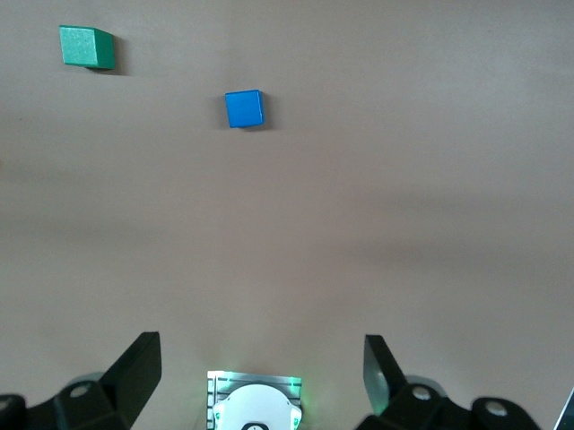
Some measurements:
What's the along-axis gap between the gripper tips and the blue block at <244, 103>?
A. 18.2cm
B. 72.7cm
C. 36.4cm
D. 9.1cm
C
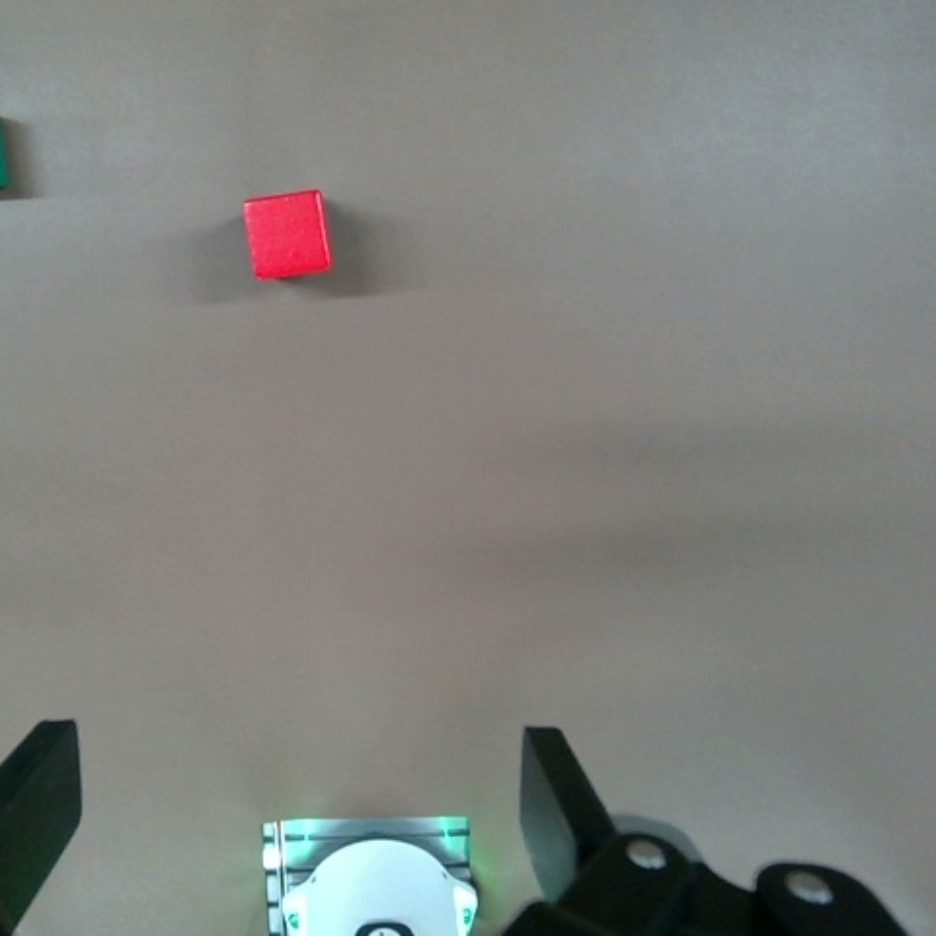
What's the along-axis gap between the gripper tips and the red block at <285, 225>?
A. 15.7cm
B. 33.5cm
B
